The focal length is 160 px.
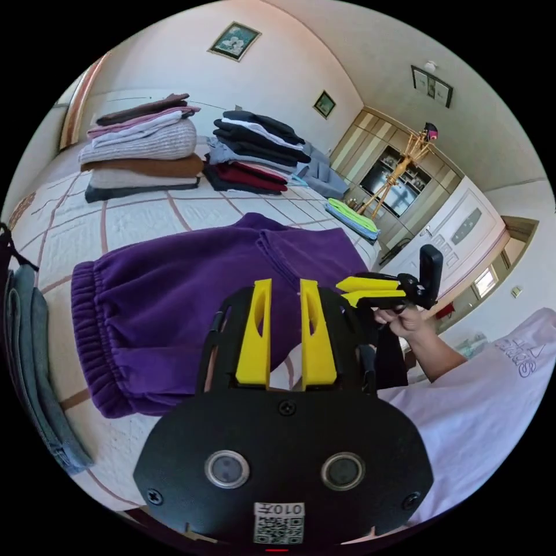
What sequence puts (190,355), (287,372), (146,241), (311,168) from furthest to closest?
(311,168) > (287,372) > (146,241) > (190,355)

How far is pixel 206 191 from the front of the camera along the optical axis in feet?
1.747

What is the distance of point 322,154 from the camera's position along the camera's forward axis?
322.4cm

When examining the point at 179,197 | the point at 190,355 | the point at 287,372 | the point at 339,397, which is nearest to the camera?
the point at 339,397

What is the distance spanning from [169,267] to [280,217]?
51.8cm

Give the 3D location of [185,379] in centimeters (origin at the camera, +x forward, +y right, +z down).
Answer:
(12.7, -9.3, 9.5)

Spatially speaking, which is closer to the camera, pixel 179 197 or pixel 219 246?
pixel 219 246

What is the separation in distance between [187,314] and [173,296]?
0.119 ft

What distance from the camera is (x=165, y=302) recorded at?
0.635 feet

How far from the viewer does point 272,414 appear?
4.4 centimetres

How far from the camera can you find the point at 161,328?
170mm

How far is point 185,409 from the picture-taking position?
4.3 cm

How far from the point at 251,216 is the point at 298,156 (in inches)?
18.44

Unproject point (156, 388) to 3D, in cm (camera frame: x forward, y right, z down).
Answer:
(10.8, -11.7, 10.0)

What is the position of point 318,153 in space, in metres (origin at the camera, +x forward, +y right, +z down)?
(3.079, 0.950, -3.112)

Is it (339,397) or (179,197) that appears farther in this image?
(179,197)

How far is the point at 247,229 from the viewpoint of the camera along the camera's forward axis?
0.409 metres

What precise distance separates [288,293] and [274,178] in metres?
0.646

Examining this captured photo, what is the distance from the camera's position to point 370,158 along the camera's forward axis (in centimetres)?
318.4

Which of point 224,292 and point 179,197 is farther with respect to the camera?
point 179,197

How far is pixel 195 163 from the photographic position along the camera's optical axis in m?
0.427

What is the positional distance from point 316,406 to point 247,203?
0.680m

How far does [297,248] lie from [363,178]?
15.700ft
